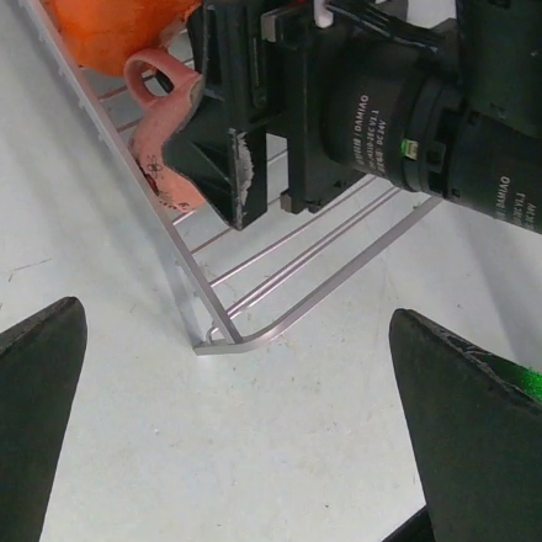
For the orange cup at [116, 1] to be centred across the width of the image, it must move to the right.
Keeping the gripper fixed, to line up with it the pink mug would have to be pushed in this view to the right.
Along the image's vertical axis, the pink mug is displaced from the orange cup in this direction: down.
